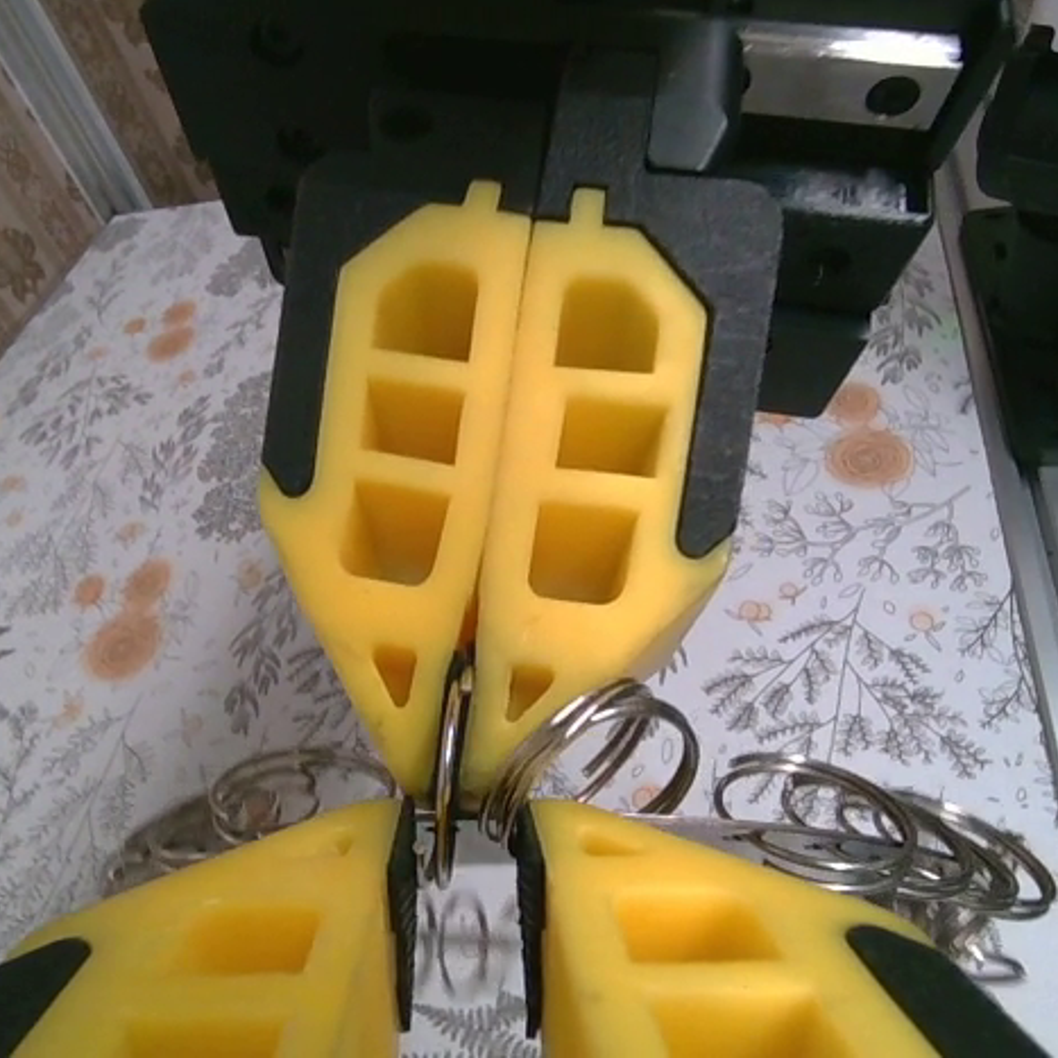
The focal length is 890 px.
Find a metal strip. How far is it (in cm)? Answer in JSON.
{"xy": [41, 66], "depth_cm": 79.9}
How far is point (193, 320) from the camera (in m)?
0.690
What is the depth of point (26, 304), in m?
0.813
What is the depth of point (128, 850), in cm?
39.8
